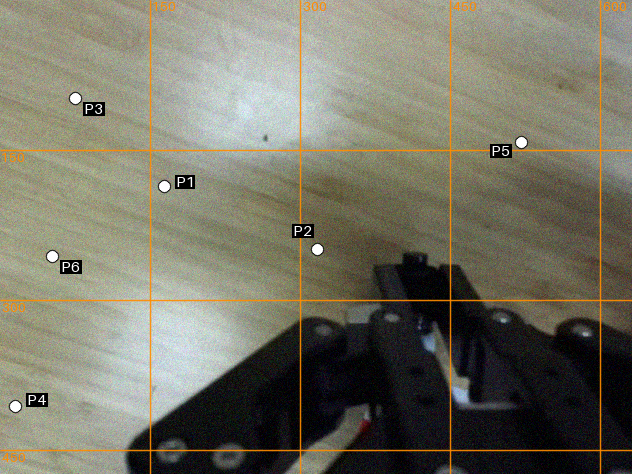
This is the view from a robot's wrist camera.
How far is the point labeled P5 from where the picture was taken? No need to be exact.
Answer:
18 centimeters
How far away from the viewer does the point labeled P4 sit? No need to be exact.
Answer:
20 centimeters
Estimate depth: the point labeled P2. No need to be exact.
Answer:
19 centimeters
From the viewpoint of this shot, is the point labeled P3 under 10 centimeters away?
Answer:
no
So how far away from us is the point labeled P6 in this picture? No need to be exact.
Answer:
19 centimeters
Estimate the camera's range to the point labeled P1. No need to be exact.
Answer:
18 centimeters
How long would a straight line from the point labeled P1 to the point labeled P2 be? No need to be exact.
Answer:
6 centimeters
